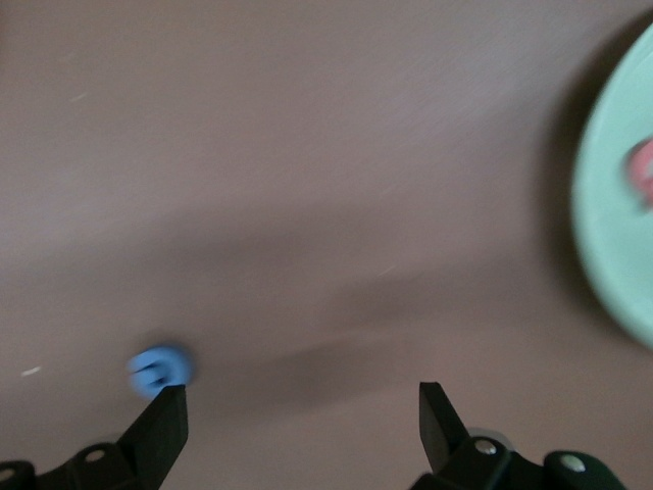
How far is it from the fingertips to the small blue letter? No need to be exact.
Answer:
around 114 mm
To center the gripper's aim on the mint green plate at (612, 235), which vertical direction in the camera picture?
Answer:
up
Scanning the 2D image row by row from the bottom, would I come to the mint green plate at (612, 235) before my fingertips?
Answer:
no
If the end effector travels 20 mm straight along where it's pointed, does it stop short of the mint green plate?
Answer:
yes
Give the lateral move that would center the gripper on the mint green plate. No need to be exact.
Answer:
162 mm to the right
